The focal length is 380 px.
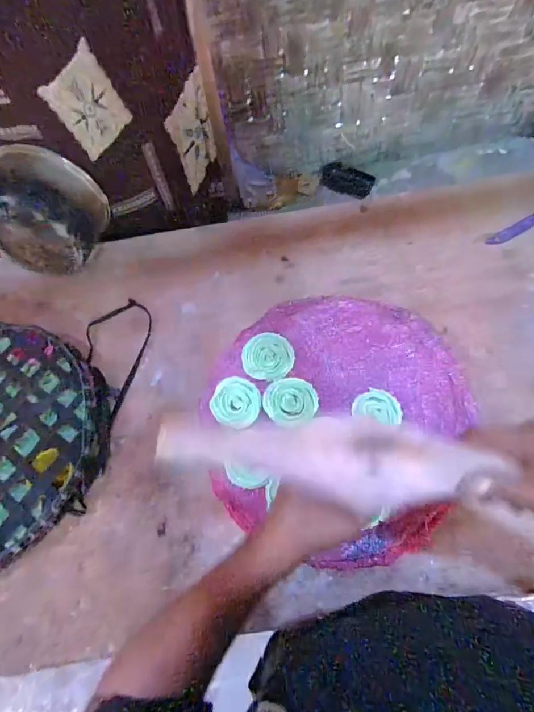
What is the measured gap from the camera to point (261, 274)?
0.666 meters

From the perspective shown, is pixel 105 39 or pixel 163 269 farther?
pixel 163 269

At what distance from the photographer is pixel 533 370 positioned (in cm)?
55.8

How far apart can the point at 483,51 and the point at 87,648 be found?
1.114 metres

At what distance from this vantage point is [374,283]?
0.684 meters

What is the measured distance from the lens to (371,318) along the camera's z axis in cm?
59.3

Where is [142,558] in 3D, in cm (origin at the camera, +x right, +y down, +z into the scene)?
(-15.9, 25.8, 48.6)

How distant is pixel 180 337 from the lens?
0.624 m

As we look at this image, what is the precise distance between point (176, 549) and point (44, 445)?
23.3 cm

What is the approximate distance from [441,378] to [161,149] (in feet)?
1.823

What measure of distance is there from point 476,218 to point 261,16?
485mm

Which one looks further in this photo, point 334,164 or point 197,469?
point 334,164

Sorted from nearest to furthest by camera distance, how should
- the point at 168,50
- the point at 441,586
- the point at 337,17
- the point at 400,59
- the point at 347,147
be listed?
the point at 441,586, the point at 168,50, the point at 337,17, the point at 400,59, the point at 347,147

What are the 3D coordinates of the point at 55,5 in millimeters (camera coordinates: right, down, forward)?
(-252, -418, 455)

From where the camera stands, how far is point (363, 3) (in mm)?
611

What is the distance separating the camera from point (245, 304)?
0.644 metres

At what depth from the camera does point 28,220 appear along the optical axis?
0.592 meters

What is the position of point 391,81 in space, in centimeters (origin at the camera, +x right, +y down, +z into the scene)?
(23.6, -52.2, 72.6)

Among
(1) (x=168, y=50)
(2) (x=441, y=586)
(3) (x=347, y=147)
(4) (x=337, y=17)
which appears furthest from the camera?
(3) (x=347, y=147)

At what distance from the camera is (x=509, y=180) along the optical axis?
2.176ft

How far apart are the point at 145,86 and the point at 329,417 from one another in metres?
0.530

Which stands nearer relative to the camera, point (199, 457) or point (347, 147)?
point (199, 457)

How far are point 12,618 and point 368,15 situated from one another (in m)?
1.017
